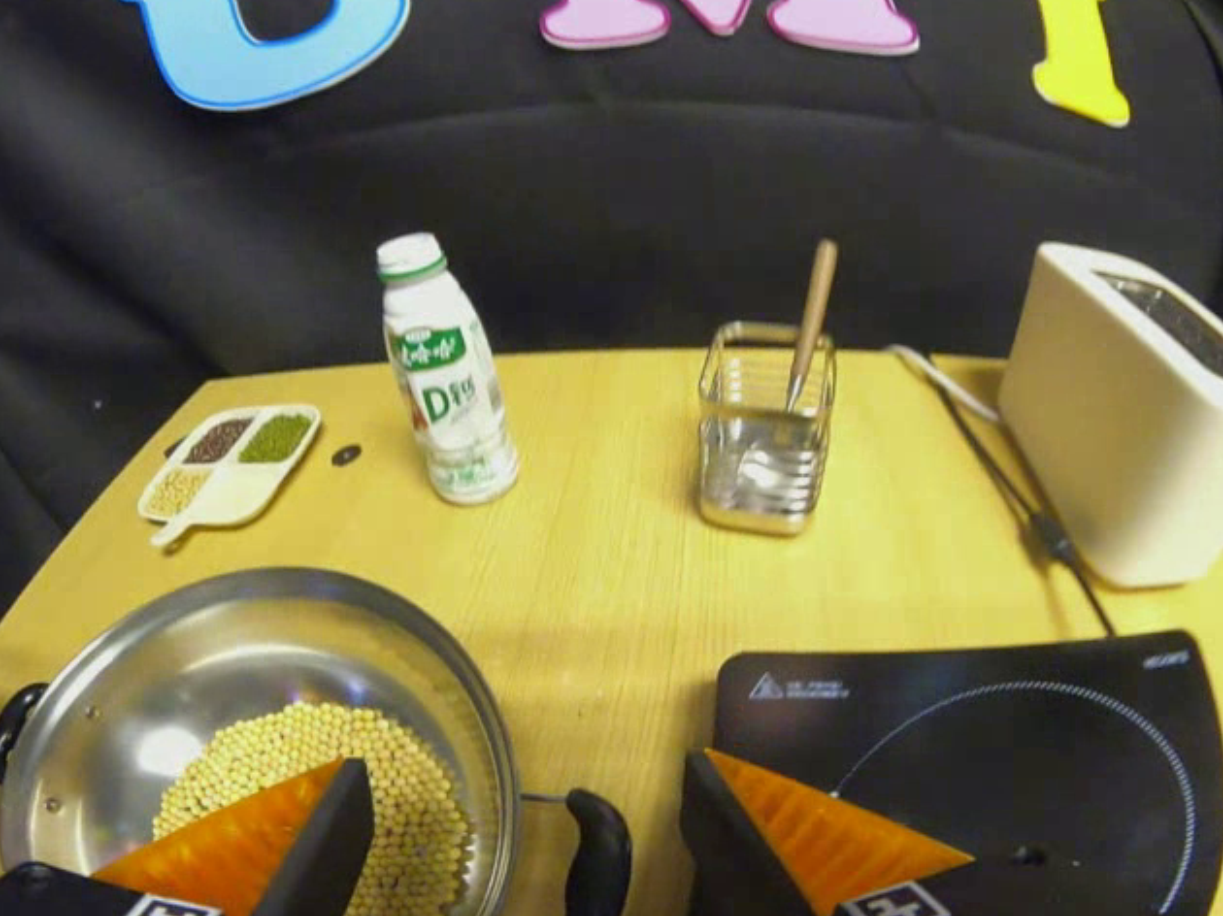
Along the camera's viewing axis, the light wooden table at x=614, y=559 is thirty-eight centimetres out.
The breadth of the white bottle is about six centimetres.
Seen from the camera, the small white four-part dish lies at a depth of fifty-three centimetres.
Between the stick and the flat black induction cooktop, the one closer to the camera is the flat black induction cooktop.
